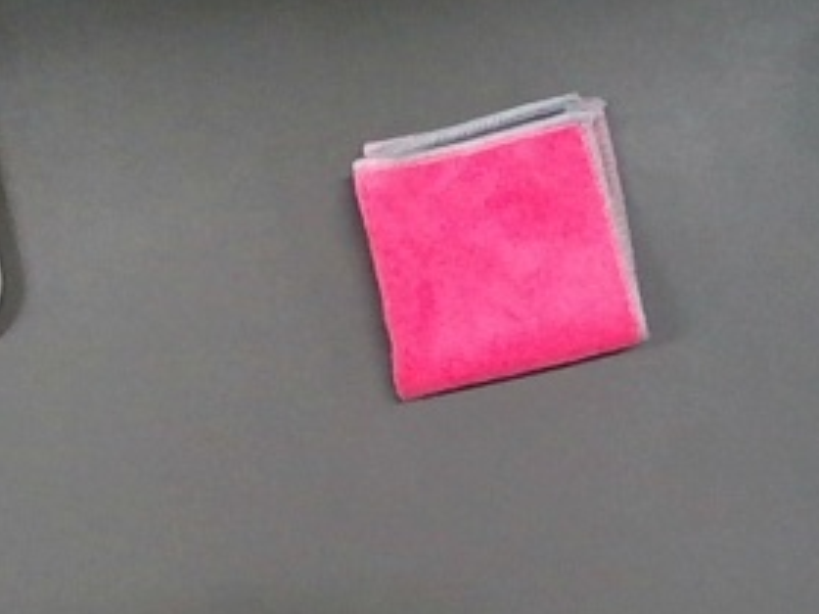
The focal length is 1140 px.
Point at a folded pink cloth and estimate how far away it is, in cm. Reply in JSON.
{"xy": [497, 242], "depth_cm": 53.0}
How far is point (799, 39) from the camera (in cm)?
52.5
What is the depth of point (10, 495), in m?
0.590
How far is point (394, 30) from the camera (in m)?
0.544
